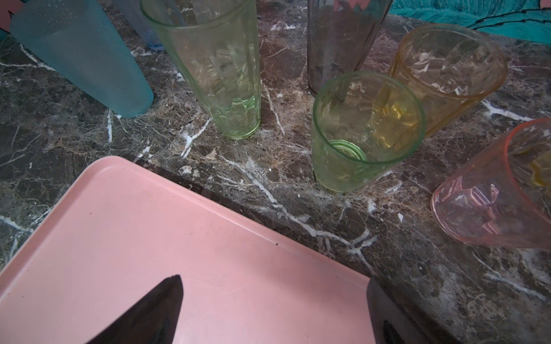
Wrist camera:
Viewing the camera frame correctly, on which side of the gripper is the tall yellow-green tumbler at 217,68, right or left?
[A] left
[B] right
A
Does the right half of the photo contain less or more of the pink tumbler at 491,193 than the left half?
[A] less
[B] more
B
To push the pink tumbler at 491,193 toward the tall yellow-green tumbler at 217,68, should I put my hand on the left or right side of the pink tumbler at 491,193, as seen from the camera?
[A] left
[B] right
B
